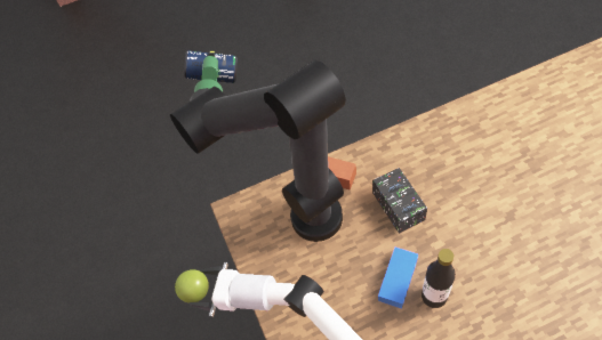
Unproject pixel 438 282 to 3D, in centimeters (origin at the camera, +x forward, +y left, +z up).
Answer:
(117.1, -28.3, -23.3)

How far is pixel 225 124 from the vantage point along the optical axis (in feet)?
3.647

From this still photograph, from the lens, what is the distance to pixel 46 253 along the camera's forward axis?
2.457 m

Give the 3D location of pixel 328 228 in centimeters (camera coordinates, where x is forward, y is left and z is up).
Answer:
(138.7, -6.7, -14.3)

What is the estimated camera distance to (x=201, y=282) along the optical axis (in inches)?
46.68

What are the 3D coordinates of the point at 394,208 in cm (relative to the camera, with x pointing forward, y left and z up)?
(136.4, -22.4, -9.2)

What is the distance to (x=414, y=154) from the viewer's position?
151.7cm

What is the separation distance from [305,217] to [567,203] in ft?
2.161

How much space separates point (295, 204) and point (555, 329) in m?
0.640

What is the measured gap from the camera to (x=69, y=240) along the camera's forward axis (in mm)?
2481

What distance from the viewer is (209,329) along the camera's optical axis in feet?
7.255

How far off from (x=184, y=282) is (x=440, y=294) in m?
0.539

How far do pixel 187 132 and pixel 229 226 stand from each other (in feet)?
1.277

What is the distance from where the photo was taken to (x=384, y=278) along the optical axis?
1.306m

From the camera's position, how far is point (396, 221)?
53.92 inches

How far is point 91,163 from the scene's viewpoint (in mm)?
2684
